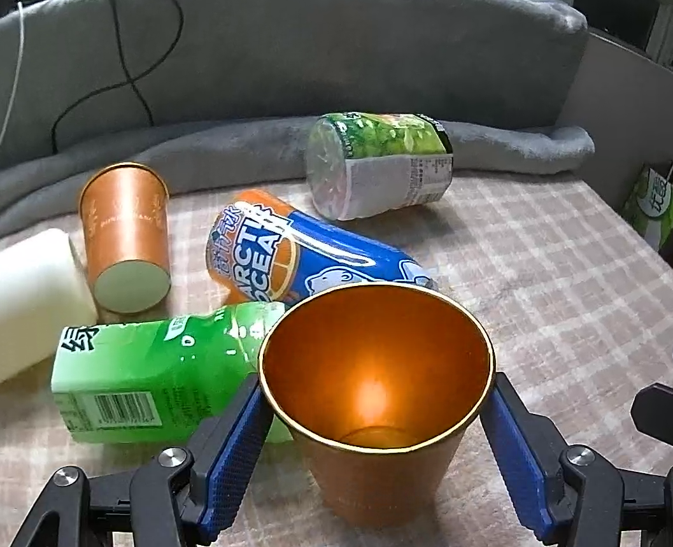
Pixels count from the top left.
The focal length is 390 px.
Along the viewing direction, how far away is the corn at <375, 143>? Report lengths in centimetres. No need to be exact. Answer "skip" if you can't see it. skip
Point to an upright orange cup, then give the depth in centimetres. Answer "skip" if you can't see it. <379, 401>, 15 cm
